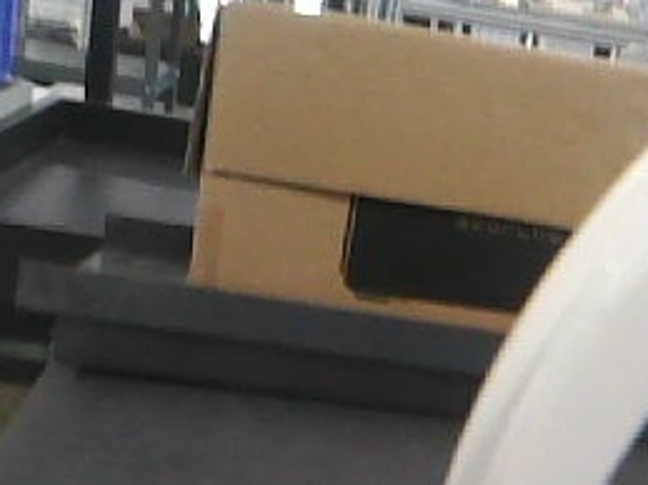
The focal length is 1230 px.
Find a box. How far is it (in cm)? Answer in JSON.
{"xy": [401, 171], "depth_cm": 90.6}
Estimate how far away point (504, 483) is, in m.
0.086
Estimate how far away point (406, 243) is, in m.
0.924
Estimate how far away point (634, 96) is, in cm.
90.5
